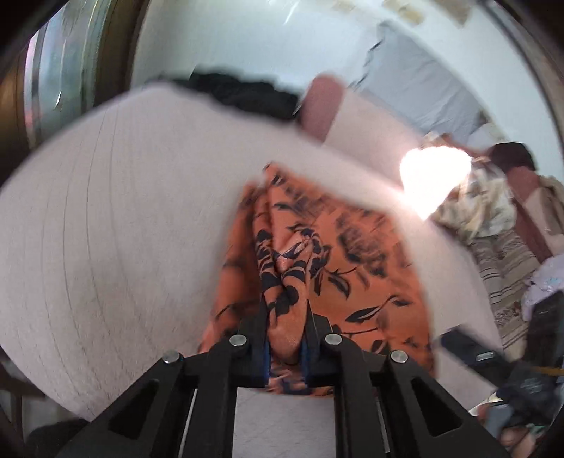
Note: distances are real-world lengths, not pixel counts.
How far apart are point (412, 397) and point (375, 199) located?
1.689 feet

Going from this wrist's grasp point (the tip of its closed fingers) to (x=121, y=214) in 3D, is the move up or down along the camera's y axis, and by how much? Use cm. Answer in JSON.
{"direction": "up", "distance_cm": 6.7}

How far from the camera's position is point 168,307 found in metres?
0.169

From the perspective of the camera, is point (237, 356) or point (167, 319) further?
point (167, 319)

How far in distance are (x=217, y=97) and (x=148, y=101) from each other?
19.7cm

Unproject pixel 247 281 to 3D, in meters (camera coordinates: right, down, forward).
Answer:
(-0.029, 0.034, 0.183)

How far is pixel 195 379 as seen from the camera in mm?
61

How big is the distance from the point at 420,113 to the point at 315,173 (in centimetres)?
61.0

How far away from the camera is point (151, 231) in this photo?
0.209 meters

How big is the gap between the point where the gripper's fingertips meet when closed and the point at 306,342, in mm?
53

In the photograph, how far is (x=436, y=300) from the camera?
0.345 metres

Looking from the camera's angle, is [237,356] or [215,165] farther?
[215,165]

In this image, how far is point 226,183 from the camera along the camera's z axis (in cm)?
31.2

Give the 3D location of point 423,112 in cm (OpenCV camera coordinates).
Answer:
(56.1, -51.1, 60.5)

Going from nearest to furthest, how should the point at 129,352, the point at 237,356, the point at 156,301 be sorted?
1. the point at 237,356
2. the point at 129,352
3. the point at 156,301

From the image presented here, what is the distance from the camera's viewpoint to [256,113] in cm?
50.6

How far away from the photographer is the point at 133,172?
25.3 centimetres

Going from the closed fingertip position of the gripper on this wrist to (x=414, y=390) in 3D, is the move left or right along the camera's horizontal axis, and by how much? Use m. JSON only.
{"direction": "right", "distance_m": 0.045}

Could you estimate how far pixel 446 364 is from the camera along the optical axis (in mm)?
247

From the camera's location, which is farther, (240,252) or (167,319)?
(240,252)

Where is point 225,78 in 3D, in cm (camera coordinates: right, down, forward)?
(-16.0, -46.6, 47.5)

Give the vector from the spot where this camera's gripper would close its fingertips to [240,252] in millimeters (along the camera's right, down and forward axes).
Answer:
(-37, -25, 71)

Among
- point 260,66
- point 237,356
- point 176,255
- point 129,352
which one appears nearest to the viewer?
point 237,356

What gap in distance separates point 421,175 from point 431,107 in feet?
1.042

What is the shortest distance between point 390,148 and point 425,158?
0.488 ft

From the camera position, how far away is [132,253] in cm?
18.5

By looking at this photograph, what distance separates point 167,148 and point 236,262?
27.5 centimetres
